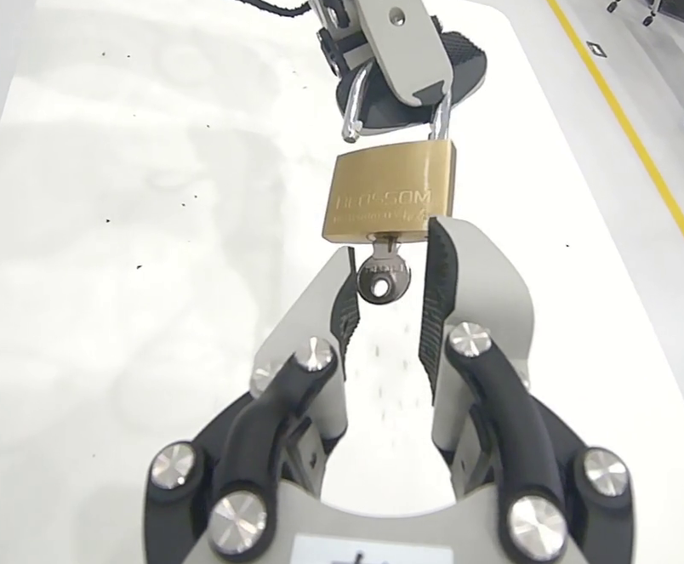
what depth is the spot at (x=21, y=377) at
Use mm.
approx. 269 millimeters
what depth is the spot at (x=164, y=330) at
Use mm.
approx. 298 millimeters
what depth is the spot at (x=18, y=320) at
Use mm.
approx. 281 millimeters
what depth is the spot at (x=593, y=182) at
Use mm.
approx. 1658 millimeters
